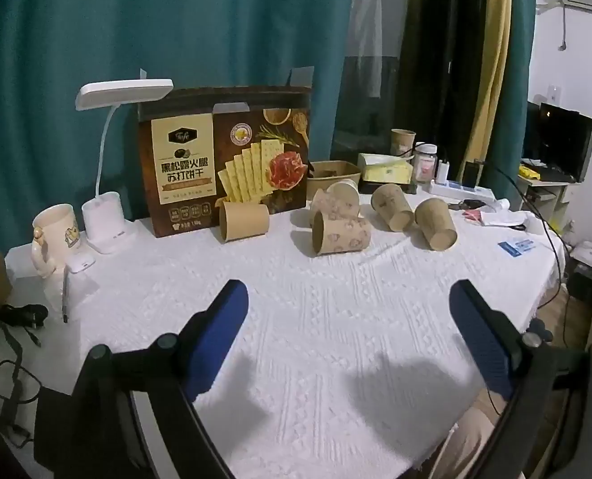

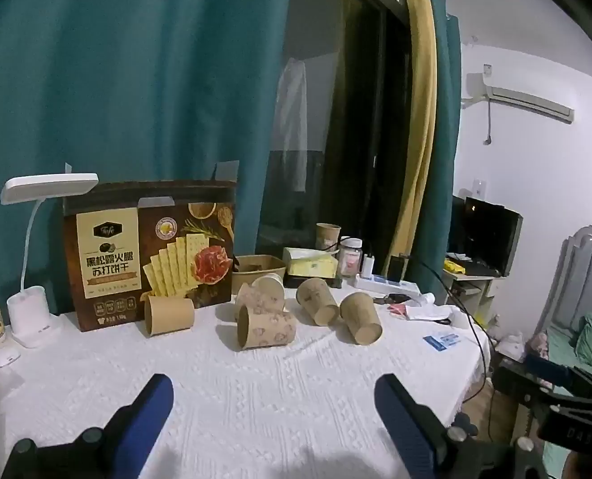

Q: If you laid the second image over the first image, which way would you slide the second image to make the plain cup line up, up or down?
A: up
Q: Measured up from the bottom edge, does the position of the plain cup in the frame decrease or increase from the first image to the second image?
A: decrease
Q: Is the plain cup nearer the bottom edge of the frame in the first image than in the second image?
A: no
